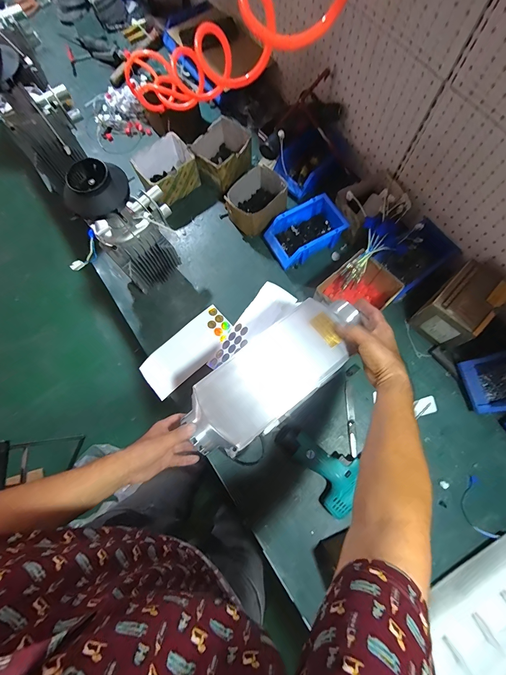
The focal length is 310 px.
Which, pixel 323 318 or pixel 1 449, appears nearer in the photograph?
pixel 323 318

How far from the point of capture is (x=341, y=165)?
2.859ft

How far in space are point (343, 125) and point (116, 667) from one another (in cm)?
102.7

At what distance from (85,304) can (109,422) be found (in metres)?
0.623

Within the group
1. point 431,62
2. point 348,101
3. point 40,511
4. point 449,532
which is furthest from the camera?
point 348,101

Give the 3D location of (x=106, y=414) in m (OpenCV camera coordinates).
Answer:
(-0.751, 0.393, 1.577)

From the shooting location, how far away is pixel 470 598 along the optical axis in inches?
21.73

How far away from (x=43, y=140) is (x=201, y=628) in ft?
3.260

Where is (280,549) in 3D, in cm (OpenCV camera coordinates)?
(5.9, 44.9, 65.0)

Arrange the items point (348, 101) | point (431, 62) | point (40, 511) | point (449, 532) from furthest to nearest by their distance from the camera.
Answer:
point (348, 101), point (449, 532), point (431, 62), point (40, 511)

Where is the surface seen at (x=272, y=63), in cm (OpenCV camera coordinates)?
(5.8, -80.0, 89.6)

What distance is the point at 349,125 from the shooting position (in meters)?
0.796

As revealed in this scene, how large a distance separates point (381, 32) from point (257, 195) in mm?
410

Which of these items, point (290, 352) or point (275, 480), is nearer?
point (290, 352)

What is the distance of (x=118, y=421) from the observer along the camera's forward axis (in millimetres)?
1577

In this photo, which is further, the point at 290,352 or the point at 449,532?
the point at 449,532

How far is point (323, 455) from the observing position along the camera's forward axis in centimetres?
64.8

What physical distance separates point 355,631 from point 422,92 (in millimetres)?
826

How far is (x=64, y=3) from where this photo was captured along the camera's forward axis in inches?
43.35

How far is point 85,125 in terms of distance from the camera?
971 mm

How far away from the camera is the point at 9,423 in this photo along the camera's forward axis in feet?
4.473

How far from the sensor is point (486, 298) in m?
0.632

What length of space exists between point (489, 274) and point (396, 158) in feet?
1.133
